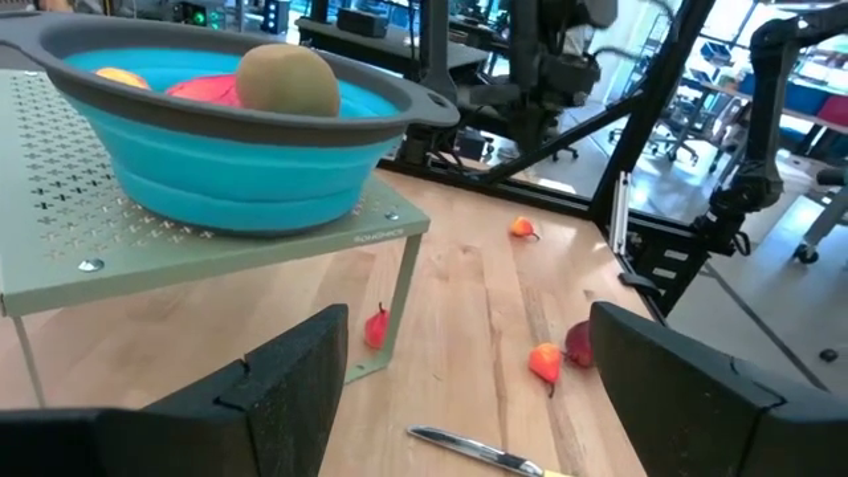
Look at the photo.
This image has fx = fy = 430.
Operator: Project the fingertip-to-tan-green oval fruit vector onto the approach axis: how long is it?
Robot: Approx. 13.2 cm.
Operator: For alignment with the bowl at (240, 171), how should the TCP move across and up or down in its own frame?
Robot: Slide 9.4 cm left and 2.0 cm up.
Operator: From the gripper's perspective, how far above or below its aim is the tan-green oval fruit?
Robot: Approximately 5.7 cm up.
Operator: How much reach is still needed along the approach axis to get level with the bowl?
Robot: 9.4 cm more.
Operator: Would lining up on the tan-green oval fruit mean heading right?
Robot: nope
